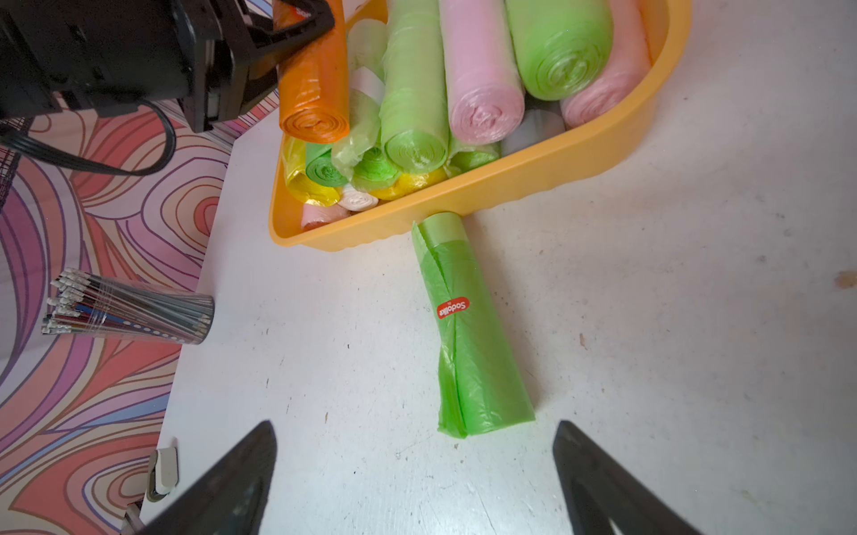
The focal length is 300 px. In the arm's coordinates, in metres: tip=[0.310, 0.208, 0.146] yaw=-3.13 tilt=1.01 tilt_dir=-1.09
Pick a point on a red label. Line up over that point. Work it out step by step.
Red label: pixel (459, 303)
Spot straight below the gripper: (519, 421)
Offset right in the picture ≈ -0.029 m
Offset up in the picture ≈ 0.067 m
Picture right, in the arm's axes = (cos(yaw), sin(yaw)) = (cos(-3.13), sin(-3.13)) = (-1.000, -0.012)
Picture up, in the arm's axes = (-sin(yaw), cos(yaw)) = (0.012, -1.000)
Move = offset right · picture right + offset up · picture up = -0.029 · (-1.000, -0.012) + 0.067 · (0.012, -1.000) = (0.030, -0.067) m
Target = tip + move = (0.310, 0.208) + (0.030, -0.067) = (0.340, 0.141) m
Distance to move = √(0.030² + (-0.067)²) = 0.073 m
Lined up before the move (within 0.02 m)? 0.073 ≥ 0.02, so no
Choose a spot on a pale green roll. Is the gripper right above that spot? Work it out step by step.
Pale green roll: pixel (415, 125)
Spot straight below the gripper: (519, 421)
Offset right in the picture ≈ -0.027 m
Offset up in the picture ≈ 0.169 m
Picture right, in the arm's axes = (cos(yaw), sin(yaw)) = (cos(-3.13), sin(-3.13)) = (-1.000, -0.012)
Picture up, in the arm's axes = (-sin(yaw), cos(yaw)) = (0.012, -1.000)
Move = offset right · picture right + offset up · picture up = -0.027 · (-1.000, -0.012) + 0.169 · (0.012, -1.000) = (0.029, -0.169) m
Target = tip + move = (0.310, 0.208) + (0.029, -0.169) = (0.339, 0.039) m
Distance to move = √(0.029² + (-0.169)²) = 0.171 m
Lined up (within 0.02 m)? 0.171 ≥ 0.02, so no
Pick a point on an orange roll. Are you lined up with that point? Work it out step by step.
Orange roll: pixel (314, 73)
Spot straight below the gripper: (519, 421)
Offset right in the picture ≈ -0.071 m
Offset up in the picture ≈ 0.194 m
Picture right, in the arm's axes = (cos(yaw), sin(yaw)) = (cos(-3.13), sin(-3.13)) = (-1.000, -0.012)
Picture up, in the arm's axes = (-sin(yaw), cos(yaw)) = (0.012, -1.000)
Move = offset right · picture right + offset up · picture up = -0.071 · (-1.000, -0.012) + 0.194 · (0.012, -1.000) = (0.073, -0.193) m
Target = tip + move = (0.310, 0.208) + (0.073, -0.193) = (0.383, 0.015) m
Distance to move = √(0.073² + (-0.193)²) = 0.206 m
Lined up (within 0.02 m)? 0.206 ≥ 0.02, so no
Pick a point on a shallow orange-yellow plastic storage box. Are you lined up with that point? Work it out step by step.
Shallow orange-yellow plastic storage box: pixel (581, 153)
Spot straight below the gripper: (519, 421)
Offset right in the picture ≈ 0.060 m
Offset up in the picture ≈ 0.128 m
Picture right, in the arm's axes = (cos(yaw), sin(yaw)) = (cos(-3.13), sin(-3.13)) = (-1.000, -0.012)
Picture up, in the arm's axes = (-sin(yaw), cos(yaw)) = (0.012, -1.000)
Move = offset right · picture right + offset up · picture up = 0.060 · (-1.000, -0.012) + 0.128 · (0.012, -1.000) = (-0.058, -0.129) m
Target = tip + move = (0.310, 0.208) + (-0.058, -0.129) = (0.252, 0.079) m
Distance to move = √((-0.058)² + (-0.129)²) = 0.141 m
Lined up (within 0.02 m)? 0.141 ≥ 0.02, so no
